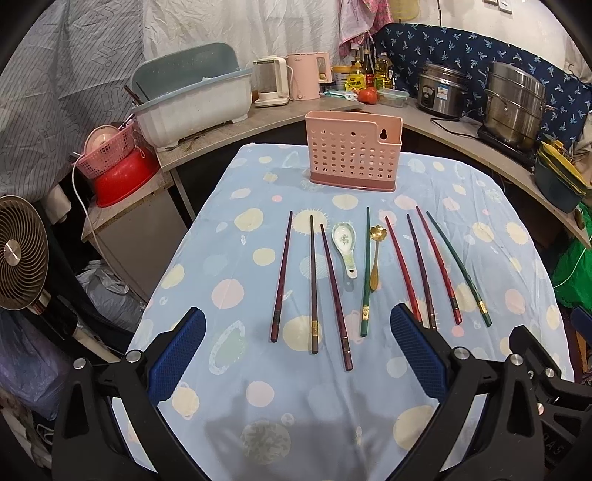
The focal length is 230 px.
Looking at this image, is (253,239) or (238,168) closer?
(253,239)

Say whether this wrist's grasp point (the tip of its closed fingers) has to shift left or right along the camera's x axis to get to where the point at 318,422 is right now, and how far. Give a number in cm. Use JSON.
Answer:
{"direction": "right", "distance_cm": 2.2}

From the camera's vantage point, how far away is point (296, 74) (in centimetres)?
80.1

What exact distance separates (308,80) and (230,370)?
3.445ft

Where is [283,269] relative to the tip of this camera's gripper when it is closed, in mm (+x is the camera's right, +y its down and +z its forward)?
(-18, 7, 195)

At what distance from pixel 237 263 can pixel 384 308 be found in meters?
0.22

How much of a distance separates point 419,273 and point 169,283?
37.8 centimetres

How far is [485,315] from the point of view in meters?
0.23

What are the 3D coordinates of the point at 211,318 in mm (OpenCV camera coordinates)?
(-110, 102, 270)

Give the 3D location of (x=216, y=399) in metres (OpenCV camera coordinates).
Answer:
(-0.088, 0.175, 0.194)

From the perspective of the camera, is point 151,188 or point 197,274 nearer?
point 197,274

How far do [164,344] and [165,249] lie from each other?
749 millimetres

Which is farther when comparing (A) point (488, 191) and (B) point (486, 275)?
(A) point (488, 191)

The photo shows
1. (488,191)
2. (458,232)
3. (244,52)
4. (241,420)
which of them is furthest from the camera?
(244,52)

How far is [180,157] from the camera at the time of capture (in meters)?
0.54

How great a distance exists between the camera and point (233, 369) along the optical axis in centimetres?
22.3

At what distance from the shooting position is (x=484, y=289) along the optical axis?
0.838 feet

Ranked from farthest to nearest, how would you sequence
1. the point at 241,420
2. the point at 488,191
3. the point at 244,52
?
the point at 244,52 → the point at 488,191 → the point at 241,420

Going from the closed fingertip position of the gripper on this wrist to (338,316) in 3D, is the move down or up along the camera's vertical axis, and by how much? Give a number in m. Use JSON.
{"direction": "down", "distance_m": 0.058}

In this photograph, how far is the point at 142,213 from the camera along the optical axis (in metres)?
0.59

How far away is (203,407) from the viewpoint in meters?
0.18

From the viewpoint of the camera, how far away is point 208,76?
66.4cm

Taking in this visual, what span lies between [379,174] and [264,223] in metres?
0.25

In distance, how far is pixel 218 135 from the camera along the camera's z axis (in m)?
0.62

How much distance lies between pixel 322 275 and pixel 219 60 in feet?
2.81

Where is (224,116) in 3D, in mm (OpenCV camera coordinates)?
(-238, -409, 649)

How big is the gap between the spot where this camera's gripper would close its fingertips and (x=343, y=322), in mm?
156
